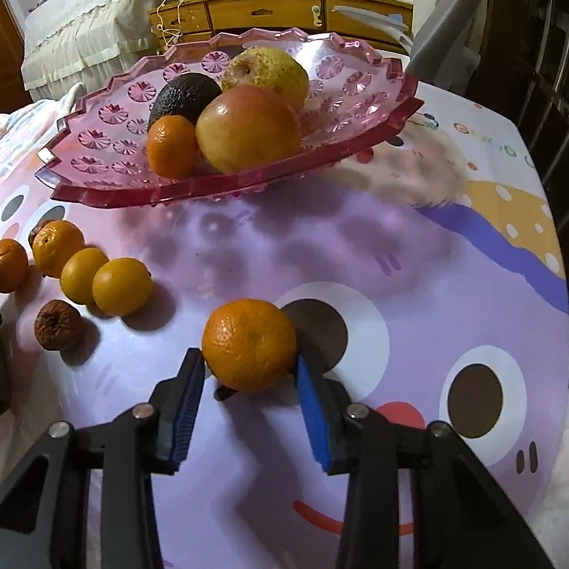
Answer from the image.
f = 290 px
For the orange @ (249, 344) to reach the avocado @ (189, 93), which depth direction relative to the camera is needed: farther or closer?
Answer: Farther
Is the apple @ (249, 127) to the left or right of the brown shrivelled fruit @ (58, 327) in the image?
Answer: Right
Does the orange @ (249, 344) measure under 6 centimetres across? True or false?
Answer: True
Measured from the camera, is the pink plate @ (361, 99) closer or farther than the orange @ (249, 344)?
Answer: Farther
